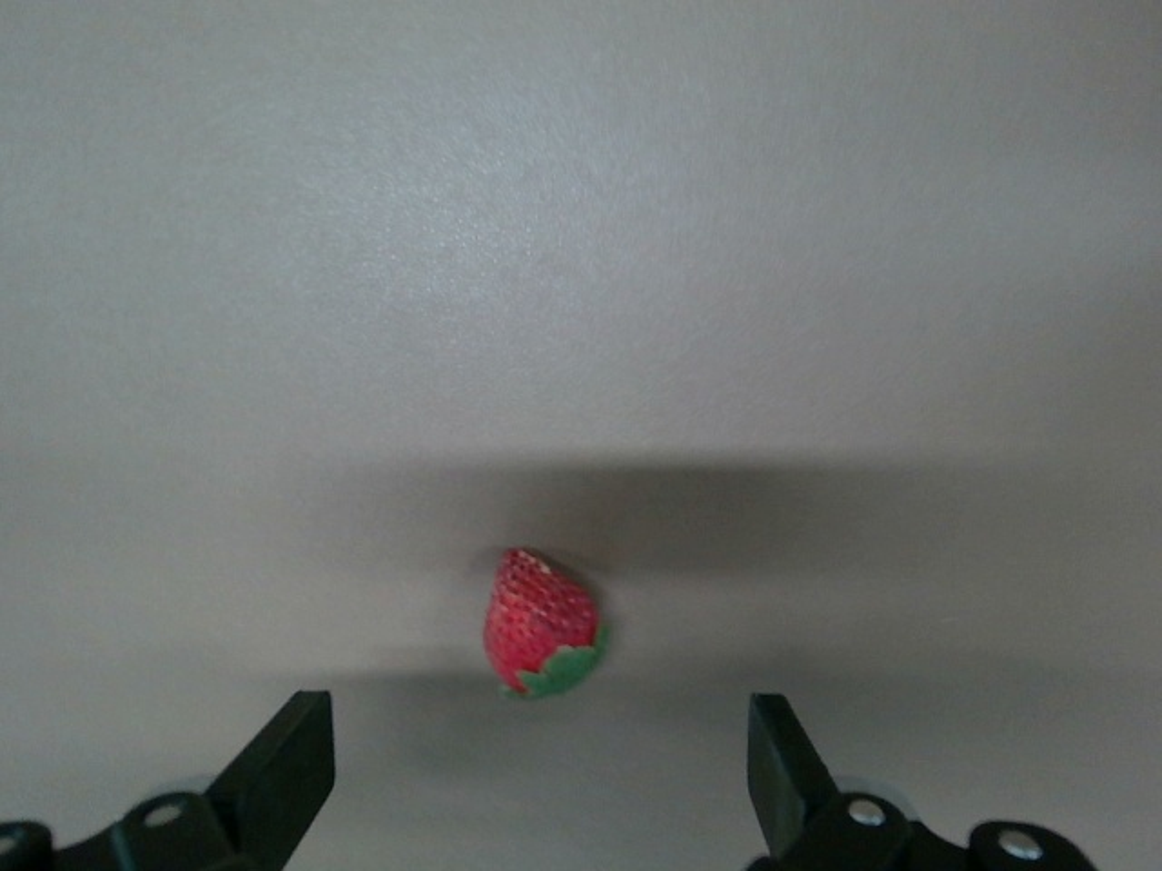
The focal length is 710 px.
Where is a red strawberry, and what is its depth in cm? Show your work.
Position in the image: (541, 634)
Endpoints: (530, 696), (558, 573)
Size in the image = √((558 − 530)² + (696 − 573)²) = 126 px
Real size ≈ 3.1 cm
Distance = focal length × real size / size in the image = 710 × 3.1 / 126 = 17.5 cm
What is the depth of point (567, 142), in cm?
17.5
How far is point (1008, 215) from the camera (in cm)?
17.5
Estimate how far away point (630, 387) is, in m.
0.182
